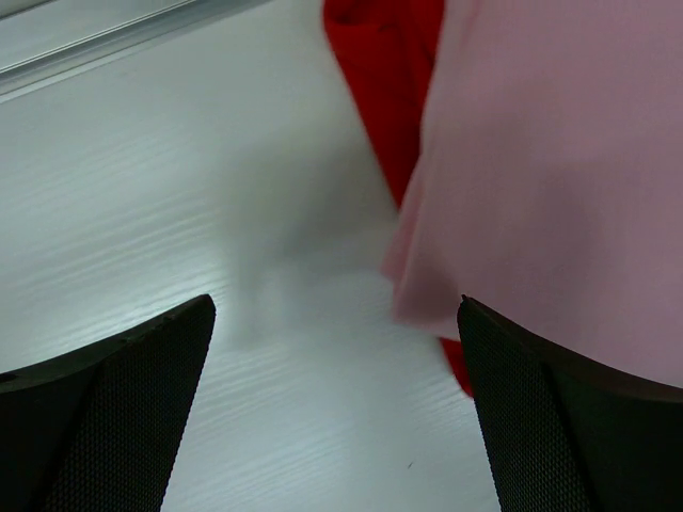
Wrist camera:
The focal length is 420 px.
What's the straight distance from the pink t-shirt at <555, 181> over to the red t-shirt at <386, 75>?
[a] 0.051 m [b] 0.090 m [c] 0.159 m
b
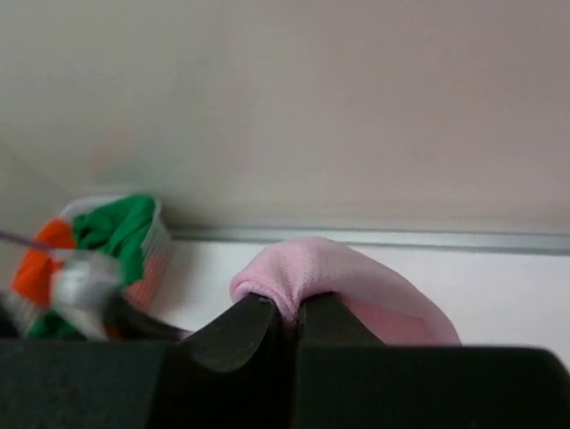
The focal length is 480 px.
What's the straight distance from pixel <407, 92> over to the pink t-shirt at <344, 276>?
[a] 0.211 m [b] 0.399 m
b
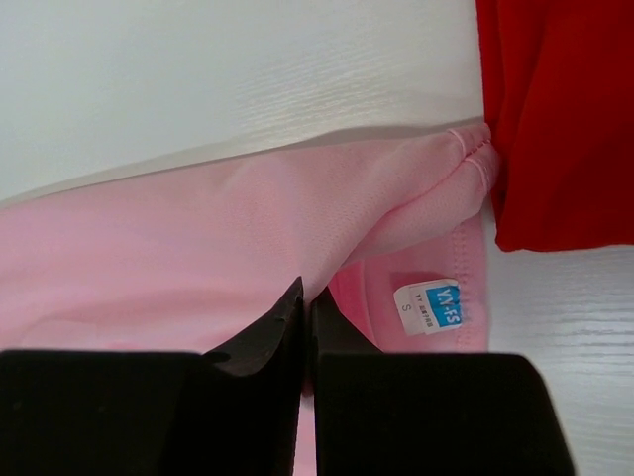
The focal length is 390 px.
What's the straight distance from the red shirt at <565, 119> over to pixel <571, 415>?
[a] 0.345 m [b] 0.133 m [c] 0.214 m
b
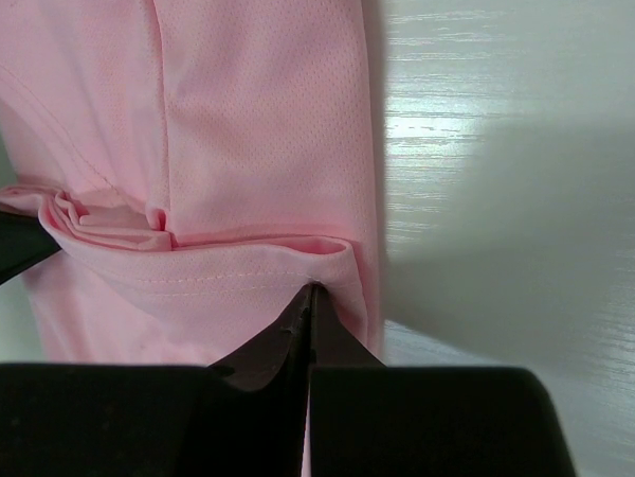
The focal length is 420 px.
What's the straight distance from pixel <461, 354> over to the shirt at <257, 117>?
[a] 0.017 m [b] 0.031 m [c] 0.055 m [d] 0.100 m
d
